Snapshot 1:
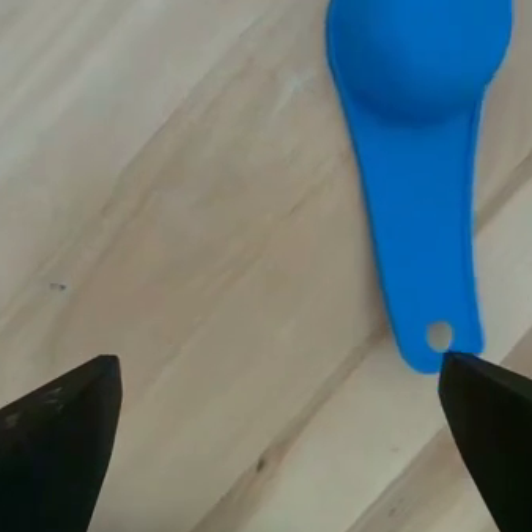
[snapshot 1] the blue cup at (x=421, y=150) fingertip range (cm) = 9.1
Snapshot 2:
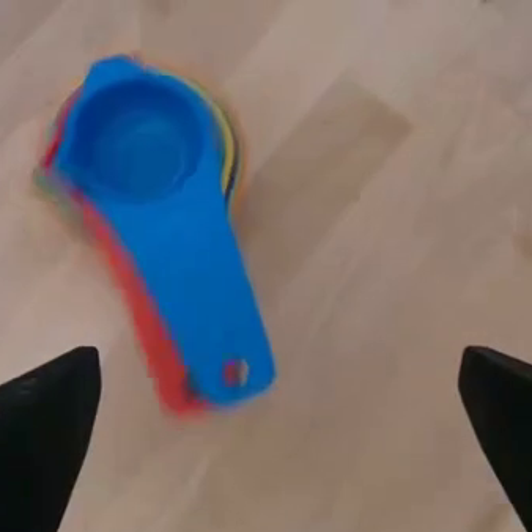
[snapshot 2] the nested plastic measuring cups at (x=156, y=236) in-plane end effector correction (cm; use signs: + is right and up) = [-4.0, 1.0]
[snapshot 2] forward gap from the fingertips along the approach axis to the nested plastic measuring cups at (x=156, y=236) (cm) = 8.1
